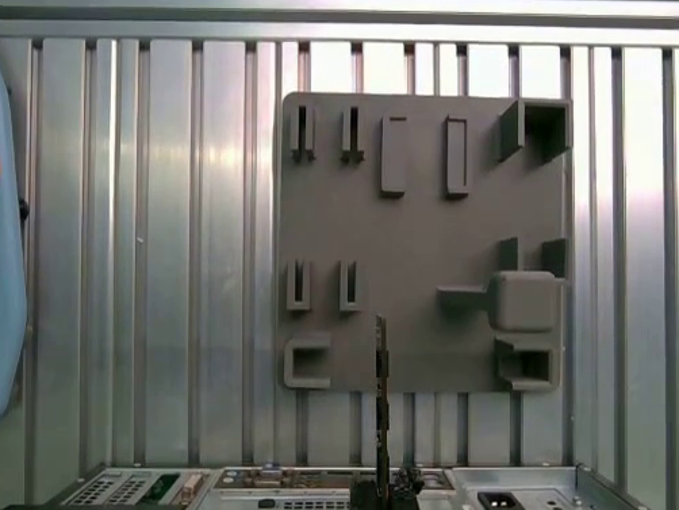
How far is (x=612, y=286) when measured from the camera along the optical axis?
1.295ft

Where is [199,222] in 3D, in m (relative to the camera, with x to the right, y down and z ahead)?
(-0.102, -0.023, 0.395)

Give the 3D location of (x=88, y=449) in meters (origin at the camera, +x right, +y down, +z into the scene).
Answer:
(-0.183, 0.142, 0.384)

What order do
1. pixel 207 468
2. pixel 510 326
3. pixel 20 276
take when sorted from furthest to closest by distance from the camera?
pixel 207 468
pixel 20 276
pixel 510 326

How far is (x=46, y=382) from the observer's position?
387 millimetres

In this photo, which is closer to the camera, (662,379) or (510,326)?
(510,326)

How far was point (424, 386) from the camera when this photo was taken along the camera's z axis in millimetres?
385

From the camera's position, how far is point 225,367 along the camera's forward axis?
389 millimetres

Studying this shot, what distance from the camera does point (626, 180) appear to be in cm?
40.1

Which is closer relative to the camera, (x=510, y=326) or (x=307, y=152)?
(x=510, y=326)

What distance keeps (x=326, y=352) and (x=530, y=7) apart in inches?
11.83

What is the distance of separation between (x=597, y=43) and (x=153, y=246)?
1.203 feet

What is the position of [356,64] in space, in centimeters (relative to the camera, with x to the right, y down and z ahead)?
(1.3, -14.3, 40.8)

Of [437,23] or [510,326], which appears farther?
[437,23]

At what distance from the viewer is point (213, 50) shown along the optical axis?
0.404 meters

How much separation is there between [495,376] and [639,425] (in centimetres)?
11.6

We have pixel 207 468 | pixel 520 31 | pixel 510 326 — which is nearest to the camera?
pixel 510 326

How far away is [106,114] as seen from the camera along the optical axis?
399 mm

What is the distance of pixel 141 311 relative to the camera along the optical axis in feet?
1.282

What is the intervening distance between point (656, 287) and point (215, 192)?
336 millimetres

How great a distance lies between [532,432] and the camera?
387mm

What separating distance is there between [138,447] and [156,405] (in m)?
0.033

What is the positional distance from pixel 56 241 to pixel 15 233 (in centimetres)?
3.5
